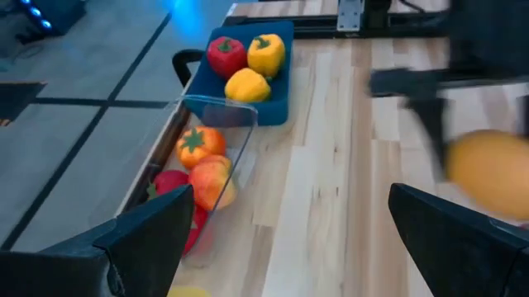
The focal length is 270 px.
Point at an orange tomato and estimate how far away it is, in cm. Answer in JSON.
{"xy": [201, 143], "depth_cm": 41.7}
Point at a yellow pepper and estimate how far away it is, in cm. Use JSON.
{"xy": [267, 46], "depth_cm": 52.2}
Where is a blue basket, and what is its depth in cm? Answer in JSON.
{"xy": [208, 83], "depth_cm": 56.3}
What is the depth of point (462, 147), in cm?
21.9
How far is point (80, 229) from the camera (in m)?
1.407
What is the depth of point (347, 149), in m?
0.447
